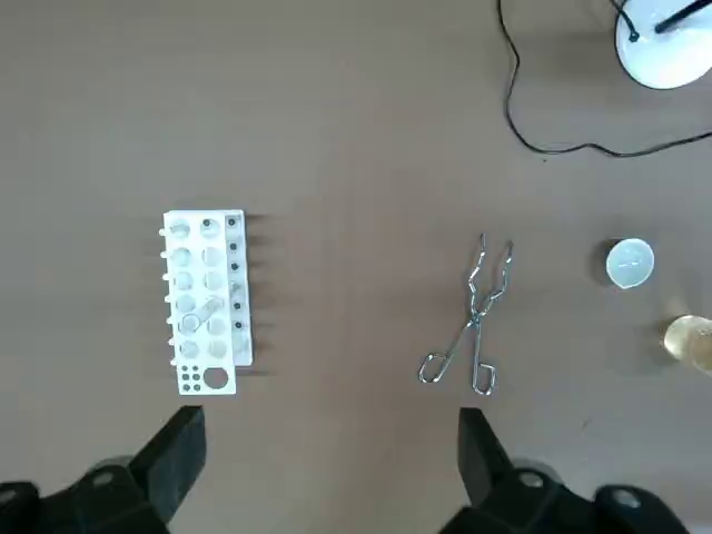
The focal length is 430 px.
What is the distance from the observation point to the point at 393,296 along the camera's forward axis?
1.991ft

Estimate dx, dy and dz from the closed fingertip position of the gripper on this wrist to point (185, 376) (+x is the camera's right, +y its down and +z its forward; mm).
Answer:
(-202, 76, 368)

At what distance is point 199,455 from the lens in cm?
14.0

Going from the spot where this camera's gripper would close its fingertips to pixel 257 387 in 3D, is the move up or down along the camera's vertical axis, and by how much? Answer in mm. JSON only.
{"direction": "down", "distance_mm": 117}

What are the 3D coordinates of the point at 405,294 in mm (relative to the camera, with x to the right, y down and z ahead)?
(67, 30, 606)

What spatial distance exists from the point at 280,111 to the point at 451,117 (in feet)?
0.728

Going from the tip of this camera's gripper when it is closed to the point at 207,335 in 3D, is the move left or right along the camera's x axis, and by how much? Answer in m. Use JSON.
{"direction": "left", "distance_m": 0.171}

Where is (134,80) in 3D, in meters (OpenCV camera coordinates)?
(-0.287, -0.247, 0.549)

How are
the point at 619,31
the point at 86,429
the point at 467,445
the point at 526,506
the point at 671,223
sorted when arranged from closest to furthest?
the point at 526,506, the point at 467,445, the point at 619,31, the point at 671,223, the point at 86,429

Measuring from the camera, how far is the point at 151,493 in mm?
107

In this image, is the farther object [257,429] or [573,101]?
[257,429]

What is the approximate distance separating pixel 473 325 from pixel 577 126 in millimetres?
301

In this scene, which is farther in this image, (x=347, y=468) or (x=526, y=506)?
(x=347, y=468)

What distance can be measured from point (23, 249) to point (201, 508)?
460mm

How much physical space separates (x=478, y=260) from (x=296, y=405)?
13.22 inches

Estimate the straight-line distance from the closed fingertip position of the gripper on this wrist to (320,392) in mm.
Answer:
494

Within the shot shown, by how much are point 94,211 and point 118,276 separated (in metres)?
0.092

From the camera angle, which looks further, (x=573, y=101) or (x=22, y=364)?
(x=22, y=364)

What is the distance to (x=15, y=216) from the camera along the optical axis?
578mm

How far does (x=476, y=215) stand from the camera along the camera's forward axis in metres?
0.588

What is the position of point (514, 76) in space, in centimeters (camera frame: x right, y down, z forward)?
(20.3, -25.5, 55.5)

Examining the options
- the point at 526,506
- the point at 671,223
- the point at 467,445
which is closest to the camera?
the point at 526,506

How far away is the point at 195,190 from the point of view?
57.5 centimetres

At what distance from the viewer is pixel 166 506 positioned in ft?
0.374

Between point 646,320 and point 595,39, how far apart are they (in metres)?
0.393

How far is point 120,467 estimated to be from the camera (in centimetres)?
10.2

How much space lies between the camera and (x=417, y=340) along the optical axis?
619 millimetres
